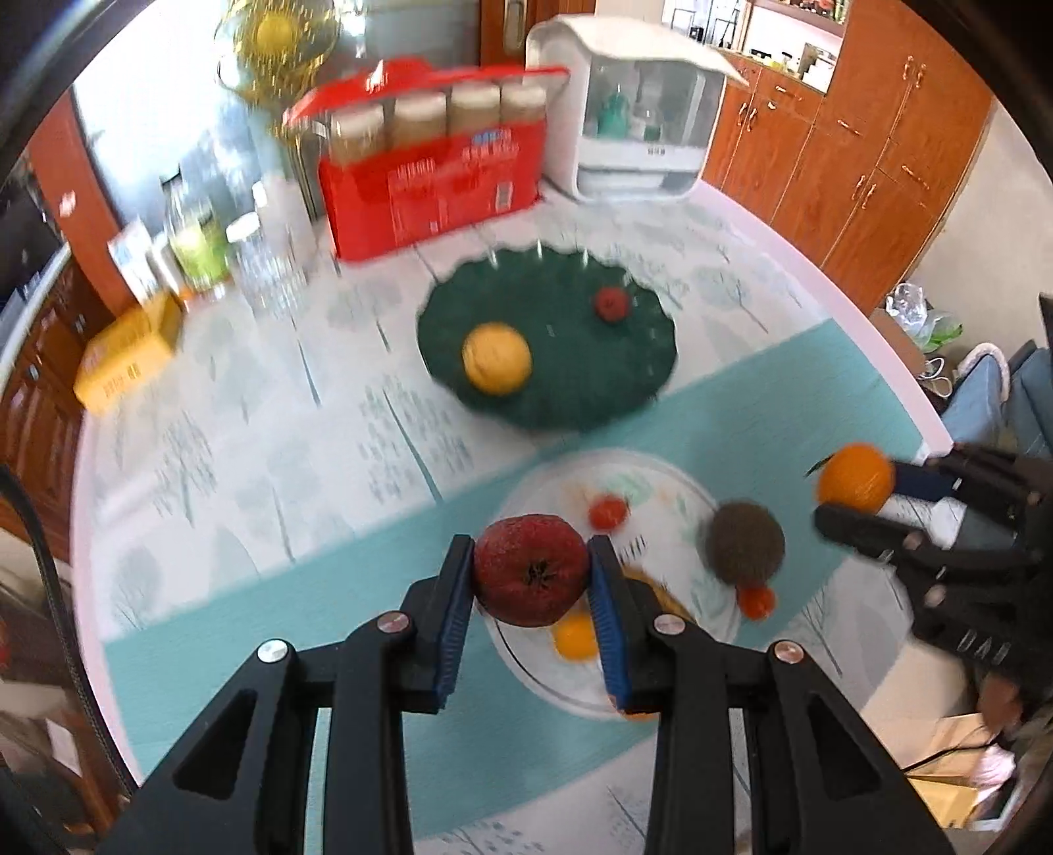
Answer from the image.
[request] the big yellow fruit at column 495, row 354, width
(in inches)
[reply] 2.1 in
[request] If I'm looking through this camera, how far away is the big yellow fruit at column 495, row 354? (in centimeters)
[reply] 30.0 cm
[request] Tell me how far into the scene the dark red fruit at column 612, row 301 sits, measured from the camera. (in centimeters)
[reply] 36.9 cm
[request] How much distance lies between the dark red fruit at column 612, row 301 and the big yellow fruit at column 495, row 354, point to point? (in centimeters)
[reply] 14.6 cm
